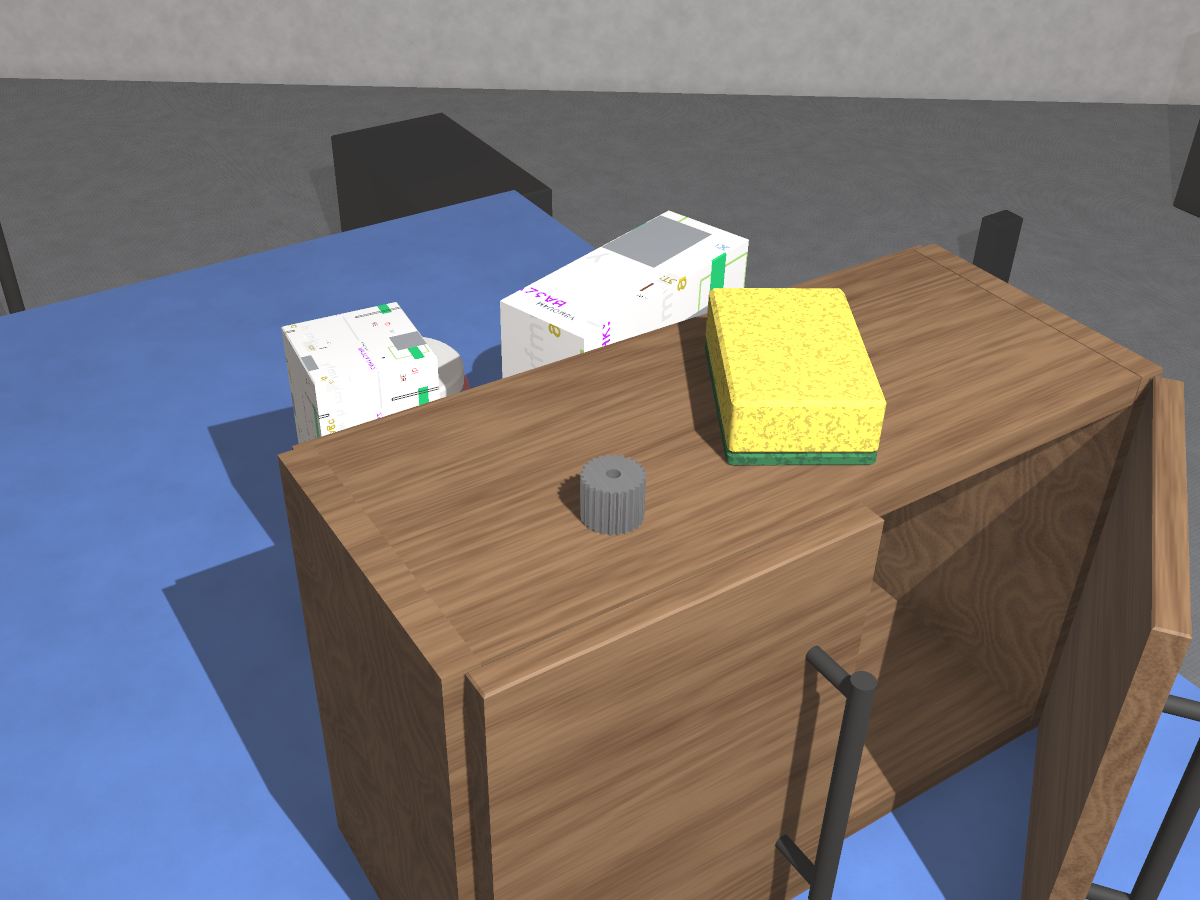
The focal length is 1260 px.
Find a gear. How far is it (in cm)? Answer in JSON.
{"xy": [612, 494], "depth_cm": 49.1}
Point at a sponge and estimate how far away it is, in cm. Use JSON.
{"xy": [791, 378], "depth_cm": 53.9}
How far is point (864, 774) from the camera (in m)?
0.707
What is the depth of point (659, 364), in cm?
60.8
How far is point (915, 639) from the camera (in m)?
0.794
